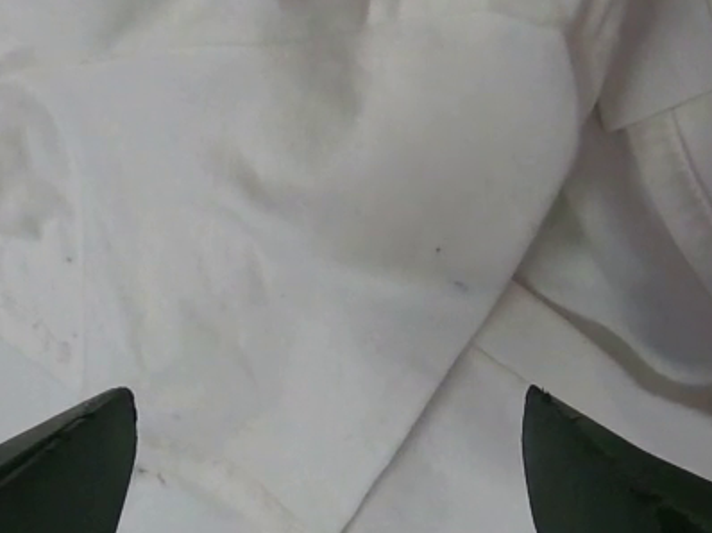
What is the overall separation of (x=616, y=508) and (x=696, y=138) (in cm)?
10.0

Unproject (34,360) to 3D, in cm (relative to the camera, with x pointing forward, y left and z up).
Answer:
(29.0, 13.4, -3.9)

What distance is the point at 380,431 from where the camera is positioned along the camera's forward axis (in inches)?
8.86

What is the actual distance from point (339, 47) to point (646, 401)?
0.124 metres

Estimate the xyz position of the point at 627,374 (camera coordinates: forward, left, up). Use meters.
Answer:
(0.184, -0.072, -0.029)

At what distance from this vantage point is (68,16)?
0.738 ft

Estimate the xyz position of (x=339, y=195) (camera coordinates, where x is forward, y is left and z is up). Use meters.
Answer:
(0.204, 0.005, 0.020)

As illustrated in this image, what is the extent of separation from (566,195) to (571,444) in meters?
0.081

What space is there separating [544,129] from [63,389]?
219 mm

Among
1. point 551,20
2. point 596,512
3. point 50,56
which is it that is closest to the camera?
point 596,512

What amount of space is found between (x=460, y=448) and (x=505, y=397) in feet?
0.079

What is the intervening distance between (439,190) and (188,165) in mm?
83

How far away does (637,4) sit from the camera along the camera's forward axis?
15.8cm

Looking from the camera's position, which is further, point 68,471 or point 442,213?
point 442,213

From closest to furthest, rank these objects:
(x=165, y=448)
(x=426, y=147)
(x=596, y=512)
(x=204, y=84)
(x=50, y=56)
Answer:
(x=596, y=512)
(x=426, y=147)
(x=204, y=84)
(x=50, y=56)
(x=165, y=448)

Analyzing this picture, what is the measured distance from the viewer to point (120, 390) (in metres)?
0.142

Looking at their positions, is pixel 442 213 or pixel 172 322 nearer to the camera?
pixel 442 213

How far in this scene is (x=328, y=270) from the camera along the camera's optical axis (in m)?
0.214

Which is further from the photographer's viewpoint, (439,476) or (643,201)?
(439,476)

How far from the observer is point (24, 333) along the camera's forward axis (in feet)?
0.942

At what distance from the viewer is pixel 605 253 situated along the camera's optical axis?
17.7 centimetres

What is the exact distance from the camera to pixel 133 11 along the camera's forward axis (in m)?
0.215

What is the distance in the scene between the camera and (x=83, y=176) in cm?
24.3
